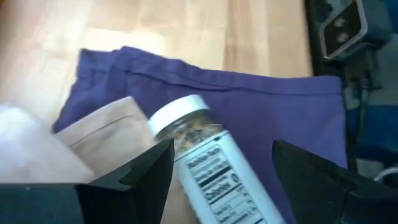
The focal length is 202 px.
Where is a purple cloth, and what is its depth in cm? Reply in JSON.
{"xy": [261, 105], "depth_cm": 18.0}
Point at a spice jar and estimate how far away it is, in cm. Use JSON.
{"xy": [208, 164], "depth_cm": 12.0}
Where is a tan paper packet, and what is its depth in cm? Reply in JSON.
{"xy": [108, 133], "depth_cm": 14.5}
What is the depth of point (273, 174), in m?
0.16
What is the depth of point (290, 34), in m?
0.23
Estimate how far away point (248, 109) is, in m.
0.18
